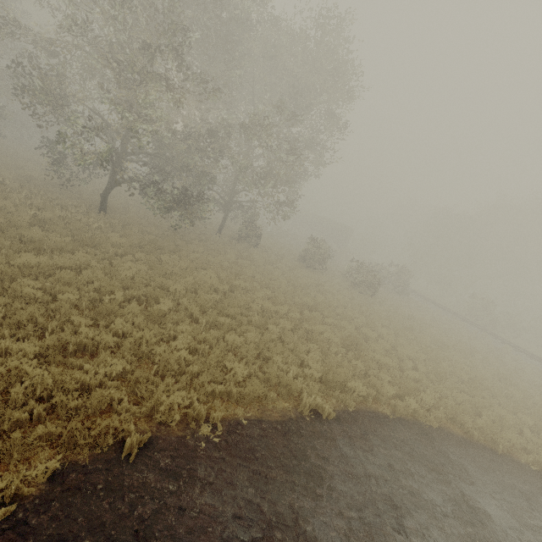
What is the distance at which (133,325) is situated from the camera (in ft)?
25.3

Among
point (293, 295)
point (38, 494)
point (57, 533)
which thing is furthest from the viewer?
point (293, 295)

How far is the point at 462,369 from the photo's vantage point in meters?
14.4

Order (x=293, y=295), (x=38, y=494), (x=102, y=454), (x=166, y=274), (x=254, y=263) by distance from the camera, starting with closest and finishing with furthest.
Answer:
(x=38, y=494) → (x=102, y=454) → (x=166, y=274) → (x=293, y=295) → (x=254, y=263)

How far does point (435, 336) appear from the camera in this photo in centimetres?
1884

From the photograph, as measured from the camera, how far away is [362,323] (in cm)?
1550

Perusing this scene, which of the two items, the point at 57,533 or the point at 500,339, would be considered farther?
the point at 500,339

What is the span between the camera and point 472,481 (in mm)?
7418

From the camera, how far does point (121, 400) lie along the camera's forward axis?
564 cm

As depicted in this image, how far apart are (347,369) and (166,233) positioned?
14.5 meters

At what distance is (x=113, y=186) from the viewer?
17.0 m

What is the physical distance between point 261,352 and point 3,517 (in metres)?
6.50

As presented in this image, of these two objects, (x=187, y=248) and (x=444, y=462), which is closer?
(x=444, y=462)

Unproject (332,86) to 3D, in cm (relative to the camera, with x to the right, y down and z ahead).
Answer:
(419, -1256, 1848)

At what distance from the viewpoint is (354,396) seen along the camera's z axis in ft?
28.6

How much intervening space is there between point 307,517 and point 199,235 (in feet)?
59.2

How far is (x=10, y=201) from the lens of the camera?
1280 centimetres

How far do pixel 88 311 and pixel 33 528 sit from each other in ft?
17.3

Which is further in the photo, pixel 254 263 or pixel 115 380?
pixel 254 263

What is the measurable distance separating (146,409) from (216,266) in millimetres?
10359

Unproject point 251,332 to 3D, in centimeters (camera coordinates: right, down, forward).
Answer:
(-69, 221, 976)
